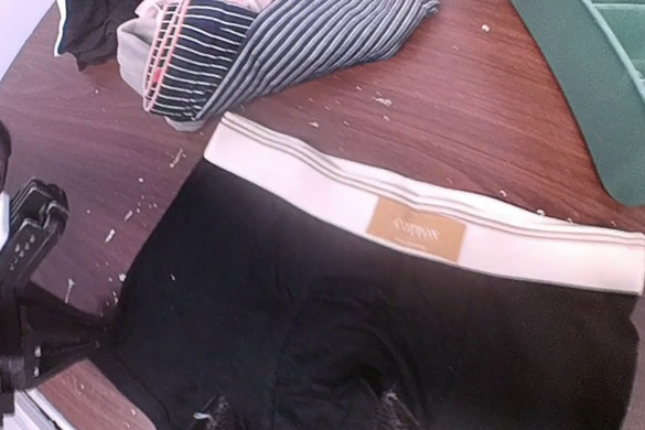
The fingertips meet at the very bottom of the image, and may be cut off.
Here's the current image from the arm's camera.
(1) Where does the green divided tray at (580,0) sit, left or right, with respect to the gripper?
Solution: Right
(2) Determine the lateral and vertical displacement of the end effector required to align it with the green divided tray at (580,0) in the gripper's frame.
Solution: 15.8 centimetres right / 14.0 centimetres up
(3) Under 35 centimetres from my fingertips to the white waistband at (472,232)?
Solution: Yes
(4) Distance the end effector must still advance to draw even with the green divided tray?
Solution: 11.8 centimetres
